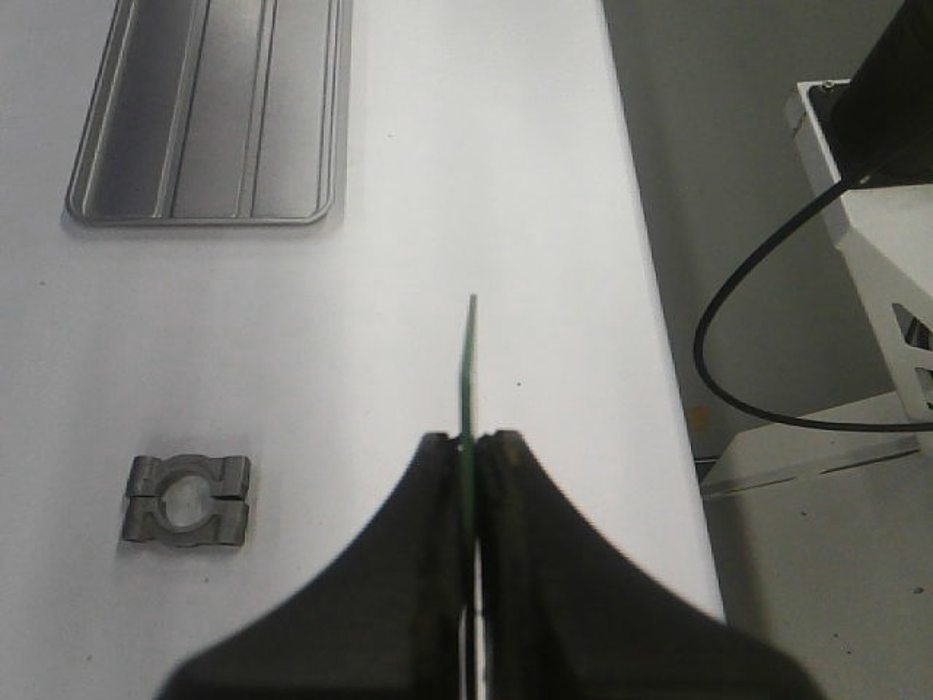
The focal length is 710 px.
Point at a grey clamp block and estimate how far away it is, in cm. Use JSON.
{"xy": [225, 511], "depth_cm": 31.9}
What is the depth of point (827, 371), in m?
1.125
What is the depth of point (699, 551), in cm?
33.0
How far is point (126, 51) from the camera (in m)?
0.451
